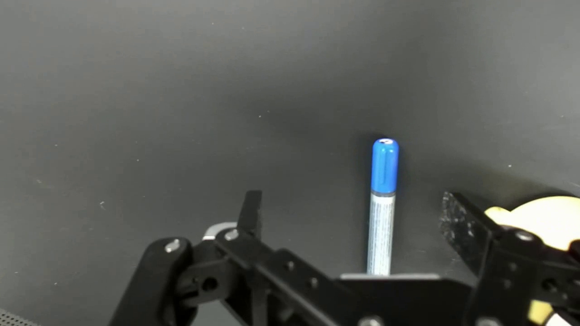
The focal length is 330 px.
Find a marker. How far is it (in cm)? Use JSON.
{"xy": [385, 147], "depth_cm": 23.0}
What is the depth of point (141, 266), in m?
0.098
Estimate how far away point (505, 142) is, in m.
0.232
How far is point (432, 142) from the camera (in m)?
0.238
